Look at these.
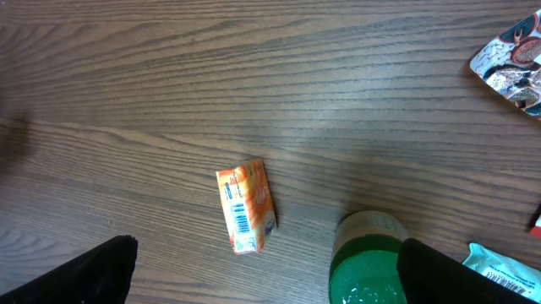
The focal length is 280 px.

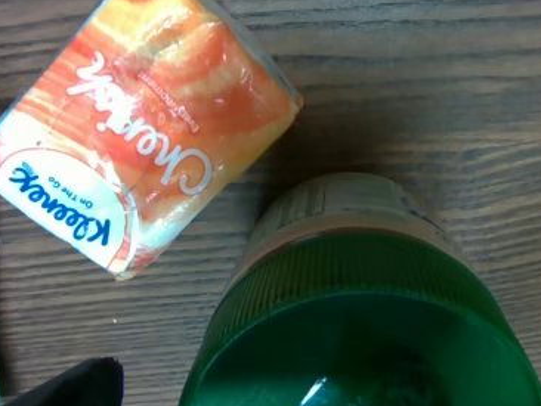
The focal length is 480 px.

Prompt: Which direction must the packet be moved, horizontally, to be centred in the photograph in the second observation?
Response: Right

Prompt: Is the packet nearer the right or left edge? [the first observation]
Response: Right

